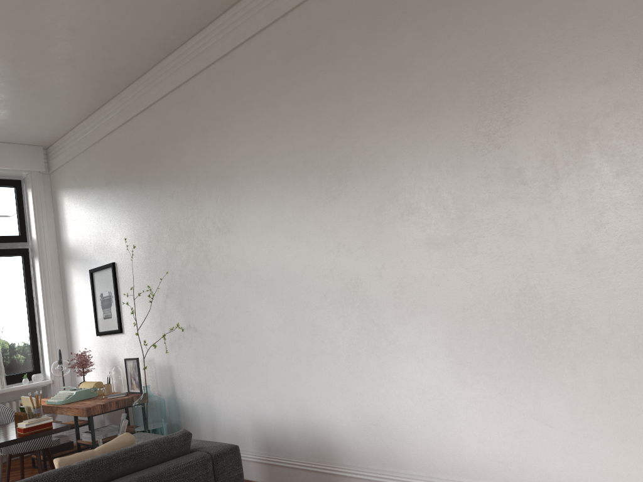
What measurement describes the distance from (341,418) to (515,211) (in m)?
1.96

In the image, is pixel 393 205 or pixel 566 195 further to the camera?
pixel 393 205

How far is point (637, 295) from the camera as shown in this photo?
2686mm

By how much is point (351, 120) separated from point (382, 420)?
2.07m

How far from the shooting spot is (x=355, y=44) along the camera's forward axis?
3826 millimetres

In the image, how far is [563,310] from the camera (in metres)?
2.93

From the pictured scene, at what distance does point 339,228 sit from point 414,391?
1.24 metres

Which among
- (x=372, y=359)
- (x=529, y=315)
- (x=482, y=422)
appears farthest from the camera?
(x=372, y=359)

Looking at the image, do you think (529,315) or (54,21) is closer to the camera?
(529,315)

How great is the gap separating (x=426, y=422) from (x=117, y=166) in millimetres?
4503

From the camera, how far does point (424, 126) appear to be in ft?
11.4

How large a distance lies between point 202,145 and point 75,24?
55.6 inches

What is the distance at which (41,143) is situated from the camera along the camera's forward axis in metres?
7.35

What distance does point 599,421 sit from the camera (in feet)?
9.27

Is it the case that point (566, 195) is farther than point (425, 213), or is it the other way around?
point (425, 213)

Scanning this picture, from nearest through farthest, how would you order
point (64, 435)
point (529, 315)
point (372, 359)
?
point (529, 315)
point (372, 359)
point (64, 435)

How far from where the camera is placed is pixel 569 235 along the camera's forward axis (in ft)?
9.49

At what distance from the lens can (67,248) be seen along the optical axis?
730cm

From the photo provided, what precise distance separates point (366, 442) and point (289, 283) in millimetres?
1314

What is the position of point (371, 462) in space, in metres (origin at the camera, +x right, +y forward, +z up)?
(0.35, 3.88, -1.46)

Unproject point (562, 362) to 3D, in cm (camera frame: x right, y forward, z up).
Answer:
(127, 294, -58)

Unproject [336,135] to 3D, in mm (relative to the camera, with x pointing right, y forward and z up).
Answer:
(110, 3977, 838)

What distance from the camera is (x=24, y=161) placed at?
7.25m
